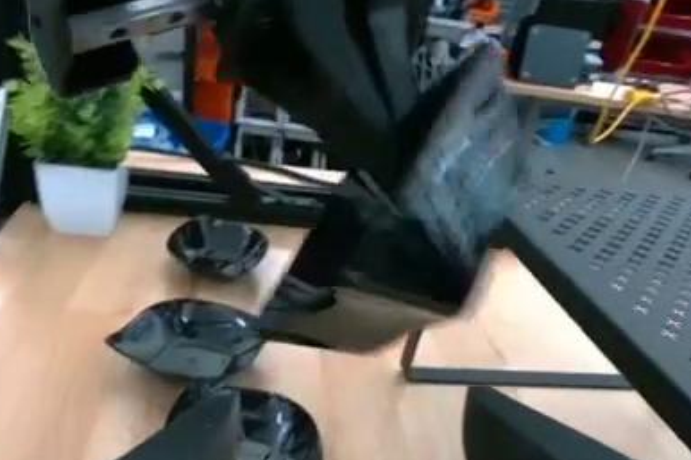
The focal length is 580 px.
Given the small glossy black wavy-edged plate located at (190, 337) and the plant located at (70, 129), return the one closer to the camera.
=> The small glossy black wavy-edged plate, by the look of it.
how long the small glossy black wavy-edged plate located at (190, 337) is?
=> Maybe 3.5 in.
